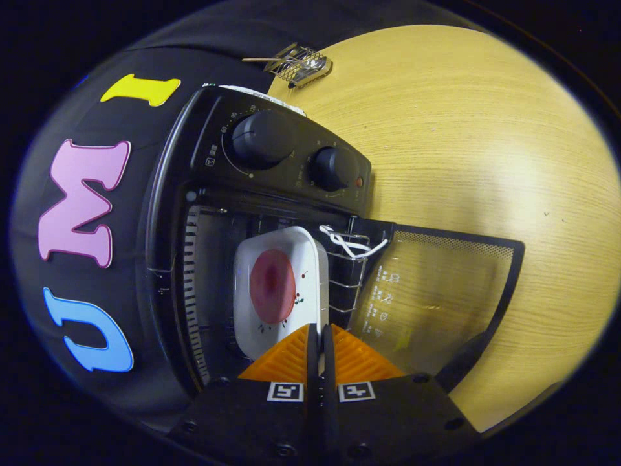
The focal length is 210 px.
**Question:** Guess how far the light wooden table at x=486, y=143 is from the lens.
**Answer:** From the lens, the light wooden table at x=486, y=143 is about 129 mm away.

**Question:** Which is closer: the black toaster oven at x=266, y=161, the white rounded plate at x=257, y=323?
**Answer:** Looking at the black toaster oven at x=266, y=161 and the white rounded plate at x=257, y=323, the camera sits closer to the black toaster oven.

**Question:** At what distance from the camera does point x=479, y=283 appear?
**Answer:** From the viewpoint of this photo, point x=479, y=283 is 129 mm away.

